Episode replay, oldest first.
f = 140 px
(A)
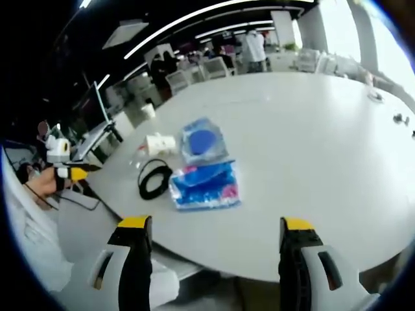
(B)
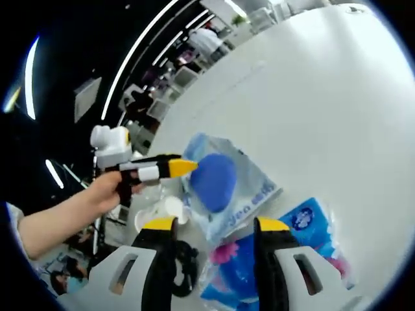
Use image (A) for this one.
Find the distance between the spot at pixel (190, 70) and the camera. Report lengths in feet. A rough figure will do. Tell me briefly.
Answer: Looks like 10 ft.
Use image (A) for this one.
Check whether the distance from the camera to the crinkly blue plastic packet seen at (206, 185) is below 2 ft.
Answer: Yes
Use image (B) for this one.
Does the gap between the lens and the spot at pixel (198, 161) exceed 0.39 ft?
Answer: Yes
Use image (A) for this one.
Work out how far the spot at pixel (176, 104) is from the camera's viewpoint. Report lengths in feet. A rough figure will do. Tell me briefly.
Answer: It's 3 ft away.
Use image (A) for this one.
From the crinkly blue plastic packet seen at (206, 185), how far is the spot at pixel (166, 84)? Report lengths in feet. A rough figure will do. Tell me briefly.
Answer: Approximately 12 ft.
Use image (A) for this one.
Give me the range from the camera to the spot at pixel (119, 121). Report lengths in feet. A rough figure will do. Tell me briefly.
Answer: I'd estimate 6 ft.
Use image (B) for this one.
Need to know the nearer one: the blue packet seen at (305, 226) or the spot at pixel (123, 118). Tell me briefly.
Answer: The blue packet seen at (305, 226) sits closer.
